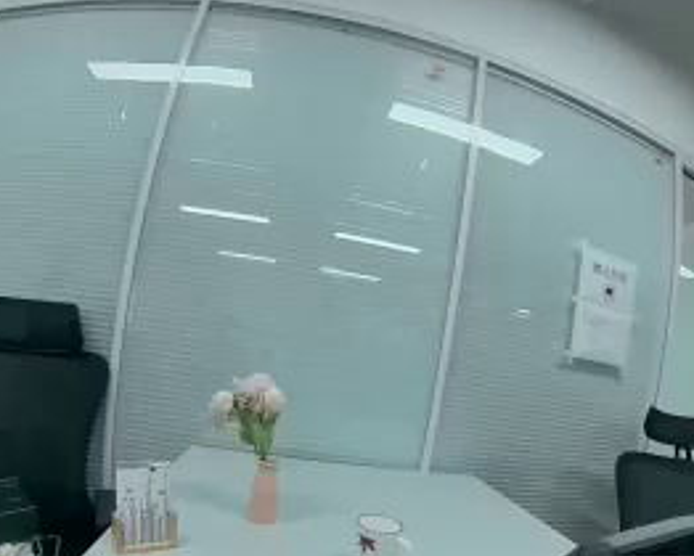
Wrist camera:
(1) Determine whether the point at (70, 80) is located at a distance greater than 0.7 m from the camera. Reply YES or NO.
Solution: YES
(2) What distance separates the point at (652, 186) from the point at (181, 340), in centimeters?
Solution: It comes to 216.8 cm.
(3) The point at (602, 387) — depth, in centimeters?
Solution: Roughly 147.0 cm from the viewpoint.
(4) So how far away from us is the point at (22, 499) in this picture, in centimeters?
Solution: It's about 81.4 cm away.
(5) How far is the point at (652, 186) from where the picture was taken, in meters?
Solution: 1.698 m, roughly.
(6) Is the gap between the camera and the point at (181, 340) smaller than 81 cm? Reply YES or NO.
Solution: NO
